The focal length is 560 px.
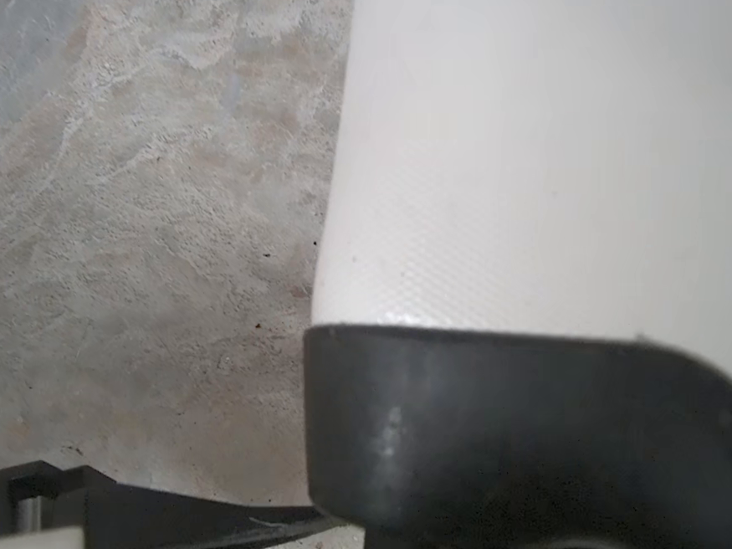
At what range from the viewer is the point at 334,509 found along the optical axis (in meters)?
0.09

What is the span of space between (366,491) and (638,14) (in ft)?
0.26

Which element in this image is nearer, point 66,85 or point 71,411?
point 71,411

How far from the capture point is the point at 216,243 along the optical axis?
33.1cm

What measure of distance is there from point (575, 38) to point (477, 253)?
3.6cm

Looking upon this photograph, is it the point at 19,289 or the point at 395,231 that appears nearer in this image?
the point at 395,231

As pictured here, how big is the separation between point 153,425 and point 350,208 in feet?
0.88

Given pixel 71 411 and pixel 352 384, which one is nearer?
pixel 352 384

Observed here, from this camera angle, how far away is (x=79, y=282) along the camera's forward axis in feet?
1.13

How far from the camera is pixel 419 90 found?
3.64 inches

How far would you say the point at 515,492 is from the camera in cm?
7.5

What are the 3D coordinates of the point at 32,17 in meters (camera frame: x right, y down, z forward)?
(-0.217, -0.156, 0.393)

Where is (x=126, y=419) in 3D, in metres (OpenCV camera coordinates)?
(-0.132, 0.077, 0.320)

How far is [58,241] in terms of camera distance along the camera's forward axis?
35.3 cm

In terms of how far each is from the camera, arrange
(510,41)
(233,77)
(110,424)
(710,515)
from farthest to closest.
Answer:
(233,77) → (110,424) → (510,41) → (710,515)

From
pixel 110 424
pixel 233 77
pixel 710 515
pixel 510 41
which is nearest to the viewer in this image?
pixel 710 515

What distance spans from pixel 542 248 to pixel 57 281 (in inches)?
13.32

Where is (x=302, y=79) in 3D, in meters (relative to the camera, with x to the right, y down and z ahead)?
(-0.037, -0.106, 0.341)

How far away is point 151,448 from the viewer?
0.31 m

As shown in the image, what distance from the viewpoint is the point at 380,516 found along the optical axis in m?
0.08

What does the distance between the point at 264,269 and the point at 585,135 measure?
0.25 m

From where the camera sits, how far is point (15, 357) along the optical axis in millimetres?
343

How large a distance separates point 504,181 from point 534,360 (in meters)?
0.03
